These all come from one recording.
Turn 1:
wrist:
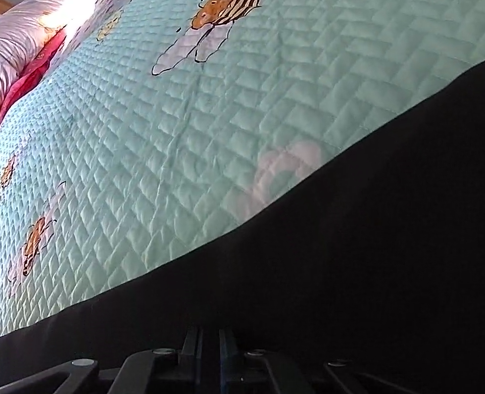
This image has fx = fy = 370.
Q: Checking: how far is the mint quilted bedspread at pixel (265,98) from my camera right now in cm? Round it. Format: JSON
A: {"estimate_cm": 21}
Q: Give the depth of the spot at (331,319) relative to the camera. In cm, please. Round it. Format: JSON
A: {"estimate_cm": 12}
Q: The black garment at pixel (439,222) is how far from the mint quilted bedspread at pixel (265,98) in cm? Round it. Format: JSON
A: {"estimate_cm": 13}
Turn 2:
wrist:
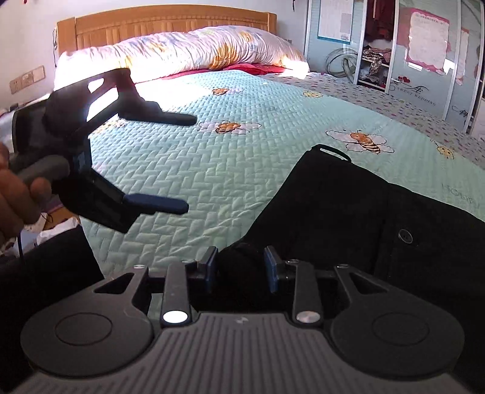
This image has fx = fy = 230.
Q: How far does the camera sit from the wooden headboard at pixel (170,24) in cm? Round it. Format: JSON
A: {"estimate_cm": 135}
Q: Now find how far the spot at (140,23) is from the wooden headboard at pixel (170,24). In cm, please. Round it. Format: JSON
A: {"estimate_cm": 26}
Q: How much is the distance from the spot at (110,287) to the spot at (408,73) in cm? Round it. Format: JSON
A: {"estimate_cm": 258}
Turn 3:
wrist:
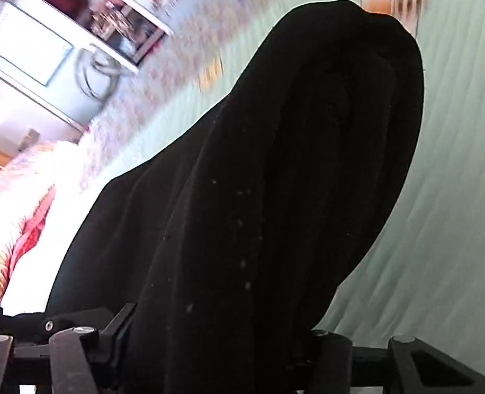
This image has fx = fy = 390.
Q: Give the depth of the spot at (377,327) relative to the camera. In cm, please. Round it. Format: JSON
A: {"estimate_cm": 22}
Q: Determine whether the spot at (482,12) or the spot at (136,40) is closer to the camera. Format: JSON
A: {"estimate": "spot at (482,12)"}
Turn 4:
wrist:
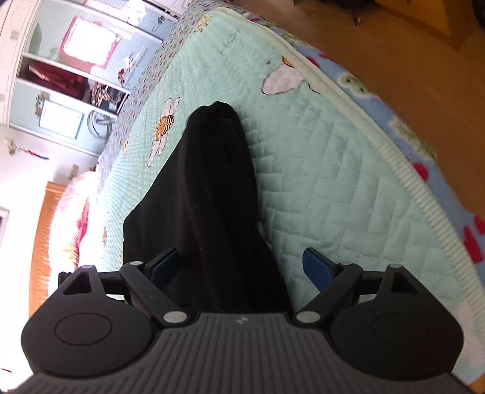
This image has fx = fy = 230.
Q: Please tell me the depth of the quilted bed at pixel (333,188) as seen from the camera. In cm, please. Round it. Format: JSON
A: {"estimate_cm": 18}
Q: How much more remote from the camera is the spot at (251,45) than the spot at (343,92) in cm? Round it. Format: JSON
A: {"estimate_cm": 13}
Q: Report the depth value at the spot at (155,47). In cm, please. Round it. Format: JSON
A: {"estimate_cm": 183}
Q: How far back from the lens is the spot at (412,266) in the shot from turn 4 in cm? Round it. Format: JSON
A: {"estimate_cm": 12}
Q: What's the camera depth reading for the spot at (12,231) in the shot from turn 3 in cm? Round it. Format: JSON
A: {"estimate_cm": 144}
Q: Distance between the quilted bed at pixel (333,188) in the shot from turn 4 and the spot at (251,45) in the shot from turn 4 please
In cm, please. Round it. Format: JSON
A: {"estimate_cm": 30}
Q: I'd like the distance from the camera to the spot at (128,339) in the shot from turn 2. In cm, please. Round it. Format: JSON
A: {"estimate_cm": 5}
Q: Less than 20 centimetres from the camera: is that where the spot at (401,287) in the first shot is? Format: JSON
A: {"estimate": true}
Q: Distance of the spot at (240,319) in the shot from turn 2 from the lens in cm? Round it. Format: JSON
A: {"estimate_cm": 6}
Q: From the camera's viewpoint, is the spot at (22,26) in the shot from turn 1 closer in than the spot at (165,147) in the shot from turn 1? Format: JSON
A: {"estimate": false}
